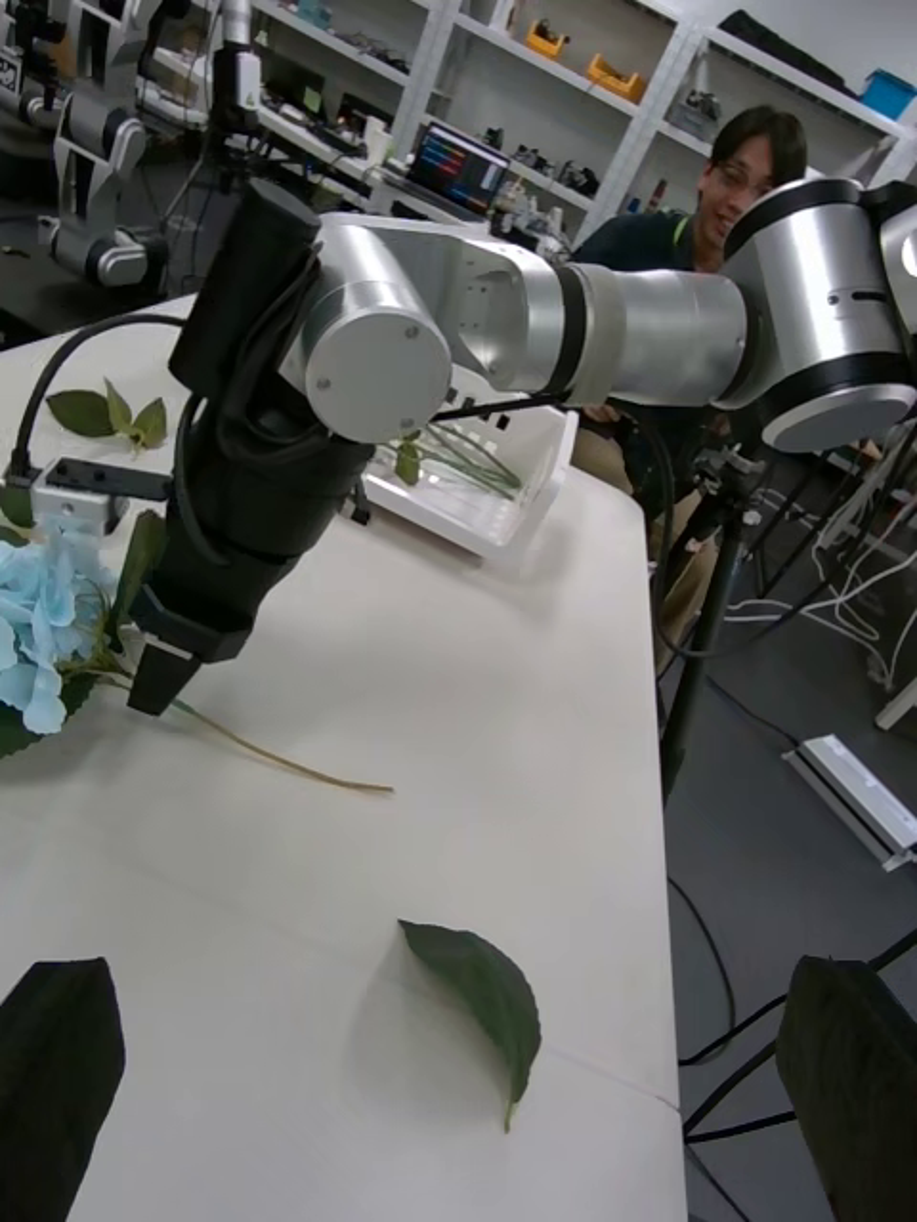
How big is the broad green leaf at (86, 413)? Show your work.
True span ≈ 4.7 cm
Edges: (52, 413), (107, 413)
Span in pixels = 107 − 52 = 55 px
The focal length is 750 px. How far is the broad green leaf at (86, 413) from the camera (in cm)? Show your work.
Depth = focal length × true span ÷ span in pixels = 750 × 4.7 ÷ 55 = 64.1 cm
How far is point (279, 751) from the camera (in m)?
0.49
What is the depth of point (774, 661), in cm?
287.8
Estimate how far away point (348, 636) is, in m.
0.61
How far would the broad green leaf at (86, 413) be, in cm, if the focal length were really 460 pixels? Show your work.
Depth = focal length × true span ÷ span in pixels = 460 × 4.7 ÷ 55 = 39.3 cm
